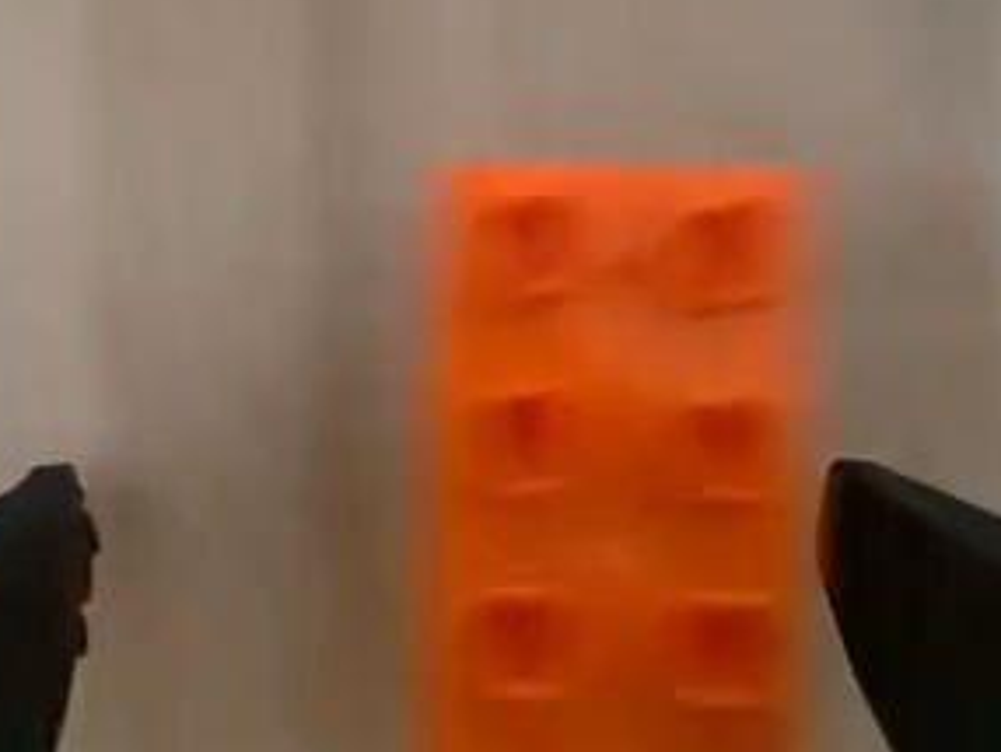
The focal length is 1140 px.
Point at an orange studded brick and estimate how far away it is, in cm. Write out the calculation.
Pixel: (624, 550)
Edges: (426, 541), (801, 551)
Size in the image = sqrt((801 - 426)**2 + (551 - 541)**2) = 375 px
True size ~ 3.1 cm
Distance = focal length * true size / size in the image = 1140 * 3.1 / 375 = 9.4 cm
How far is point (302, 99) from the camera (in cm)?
11.9
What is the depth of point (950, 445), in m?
0.114
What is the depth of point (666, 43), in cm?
11.9
